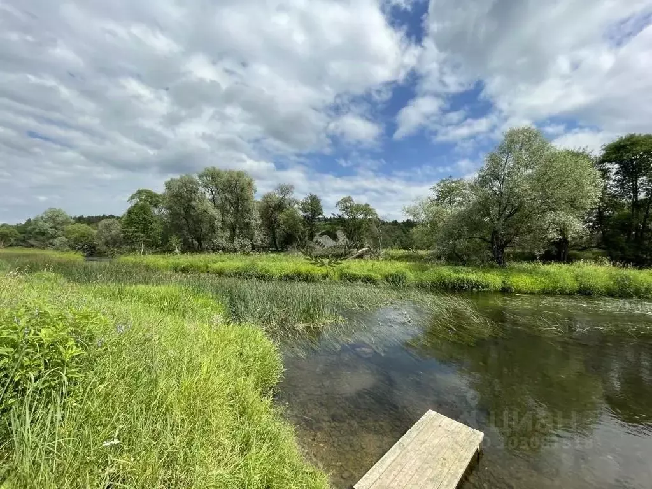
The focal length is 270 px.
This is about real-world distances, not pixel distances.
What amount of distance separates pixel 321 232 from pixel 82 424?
147ft

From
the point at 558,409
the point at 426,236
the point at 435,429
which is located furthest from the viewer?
the point at 426,236

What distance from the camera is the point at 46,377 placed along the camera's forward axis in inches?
98.1

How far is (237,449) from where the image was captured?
3.07 meters

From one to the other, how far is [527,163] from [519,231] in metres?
4.62

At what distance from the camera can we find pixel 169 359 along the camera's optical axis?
3.88 metres

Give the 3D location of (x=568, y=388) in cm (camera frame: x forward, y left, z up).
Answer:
(621, -552, -326)

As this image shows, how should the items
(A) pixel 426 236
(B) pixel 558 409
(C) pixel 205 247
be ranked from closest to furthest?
1. (B) pixel 558 409
2. (A) pixel 426 236
3. (C) pixel 205 247

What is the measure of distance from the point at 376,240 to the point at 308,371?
37532mm

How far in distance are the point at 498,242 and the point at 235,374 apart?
830 inches

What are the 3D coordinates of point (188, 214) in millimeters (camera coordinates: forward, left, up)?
(40625, 20478, 4493)

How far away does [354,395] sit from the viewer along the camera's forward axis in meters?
5.75

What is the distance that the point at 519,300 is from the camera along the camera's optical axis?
1383 centimetres

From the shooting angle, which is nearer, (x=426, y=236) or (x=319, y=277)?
(x=319, y=277)

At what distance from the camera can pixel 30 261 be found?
1744 centimetres

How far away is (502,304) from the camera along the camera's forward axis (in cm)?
1304

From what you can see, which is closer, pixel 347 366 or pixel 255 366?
pixel 255 366

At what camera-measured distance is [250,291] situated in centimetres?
1104

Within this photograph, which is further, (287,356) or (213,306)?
(213,306)

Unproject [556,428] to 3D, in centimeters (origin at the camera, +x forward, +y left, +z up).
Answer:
(491, -415, -330)

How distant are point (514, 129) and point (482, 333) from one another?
1644cm

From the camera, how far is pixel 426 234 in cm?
3017

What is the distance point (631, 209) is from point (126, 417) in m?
39.1
